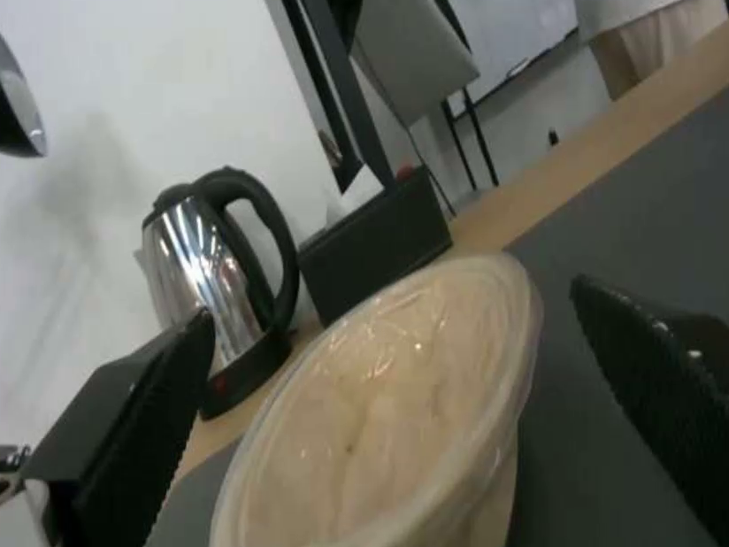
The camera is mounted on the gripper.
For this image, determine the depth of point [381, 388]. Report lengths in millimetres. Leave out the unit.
282
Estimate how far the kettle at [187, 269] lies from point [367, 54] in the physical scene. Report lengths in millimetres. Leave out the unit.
1432
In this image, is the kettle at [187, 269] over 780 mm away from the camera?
No
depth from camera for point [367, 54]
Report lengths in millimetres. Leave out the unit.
1807
